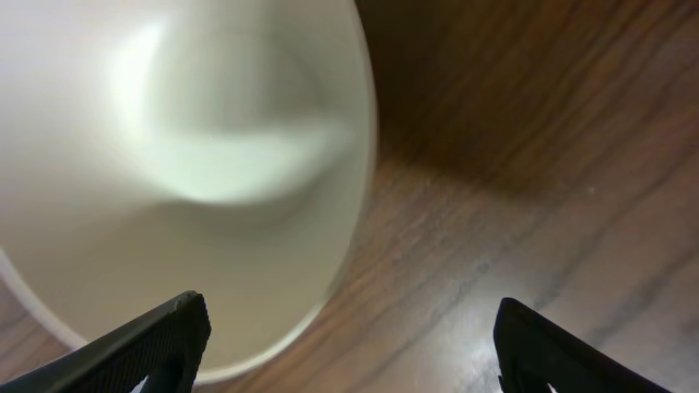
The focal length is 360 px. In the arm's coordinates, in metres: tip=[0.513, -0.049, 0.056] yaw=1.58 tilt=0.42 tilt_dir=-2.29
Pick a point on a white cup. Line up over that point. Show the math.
White cup: pixel (188, 134)
Going straight down, the gripper lands at: (393, 253)
Gap right in the picture ≈ -0.105 m
Gap up in the picture ≈ 0.052 m
Picture right, in the arm's axes = (cos(yaw), sin(yaw)) = (cos(1.58), sin(1.58)) = (-0.009, 1.000)
Picture up, in the arm's axes = (-sin(yaw), cos(yaw)) = (-1.000, -0.009)
Move = gap right × picture right + gap up × picture up = -0.105 × (-0.009, 1.000) + 0.052 × (-1.000, -0.009) = (-0.051, -0.105) m
New position = tip + move = (0.513, -0.049) + (-0.051, -0.105) = (0.462, -0.154) m
Length of the move = √((-0.051)² + (-0.105)²) = 0.117 m
Lined up before moving (within 0.02 m)? 0.117 ≥ 0.02, so no
